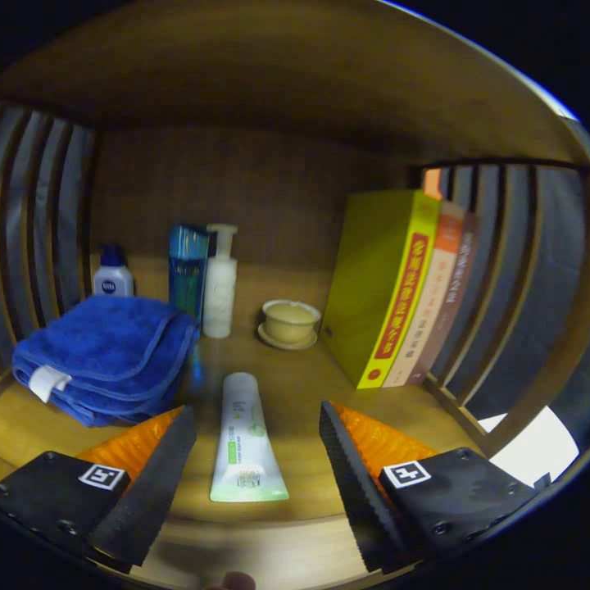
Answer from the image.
Q1. To grasp the small cream-coloured bowl at <290, 322>, what opening width is needed? Reply in plain English.
A1. Maybe 6.9 cm.

Q2. Find the distance between the blue cap at <188, 238> and the camera. Reply in plain English.
A2. Roughly 33.6 cm from the viewpoint.

Q3. What's the distance to the small cream-coloured bowl at <290, 322> from the camera position? Reply in plain English.
A3. It's about 37.5 cm away.

